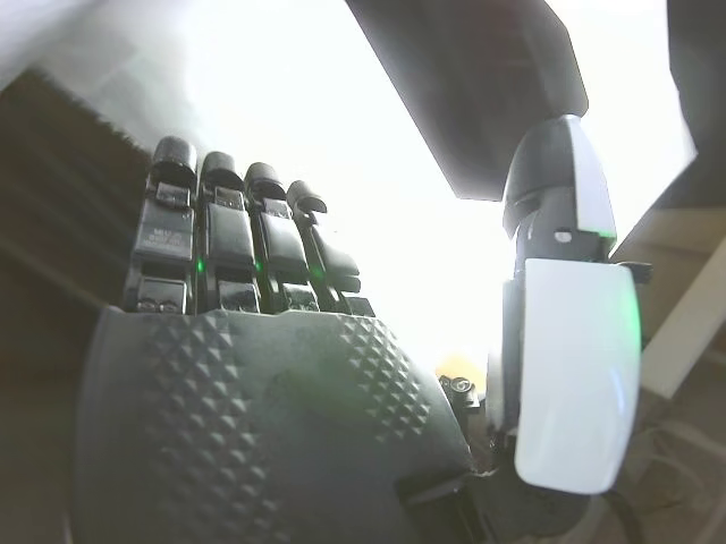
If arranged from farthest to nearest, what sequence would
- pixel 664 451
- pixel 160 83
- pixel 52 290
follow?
pixel 664 451 → pixel 52 290 → pixel 160 83

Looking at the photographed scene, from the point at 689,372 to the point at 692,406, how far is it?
290 millimetres

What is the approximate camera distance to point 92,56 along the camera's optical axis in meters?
0.334

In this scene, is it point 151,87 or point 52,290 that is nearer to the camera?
point 151,87

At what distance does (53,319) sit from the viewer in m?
0.500

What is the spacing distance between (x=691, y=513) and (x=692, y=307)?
0.978 m

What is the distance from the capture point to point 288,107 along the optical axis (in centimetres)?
40.2

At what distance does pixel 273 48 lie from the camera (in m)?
0.371

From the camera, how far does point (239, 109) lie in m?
0.390

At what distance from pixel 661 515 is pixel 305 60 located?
93.37 inches

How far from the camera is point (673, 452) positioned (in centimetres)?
183.2

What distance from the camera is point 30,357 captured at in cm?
48.3

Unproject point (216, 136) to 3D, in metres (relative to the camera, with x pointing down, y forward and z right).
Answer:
(-0.173, 0.398, -0.168)

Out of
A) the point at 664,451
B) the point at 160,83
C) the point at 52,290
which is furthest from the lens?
the point at 664,451

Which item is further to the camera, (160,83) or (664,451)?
(664,451)

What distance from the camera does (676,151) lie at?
28.88 inches

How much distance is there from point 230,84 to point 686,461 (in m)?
2.421

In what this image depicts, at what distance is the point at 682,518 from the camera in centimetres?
172.1

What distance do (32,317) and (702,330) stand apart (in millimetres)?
2359

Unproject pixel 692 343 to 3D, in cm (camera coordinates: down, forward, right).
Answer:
(20.9, 172.3, 148.4)

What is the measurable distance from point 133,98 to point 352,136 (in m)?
0.222

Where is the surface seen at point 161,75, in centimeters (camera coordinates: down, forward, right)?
(-21.5, 35.5, -20.5)
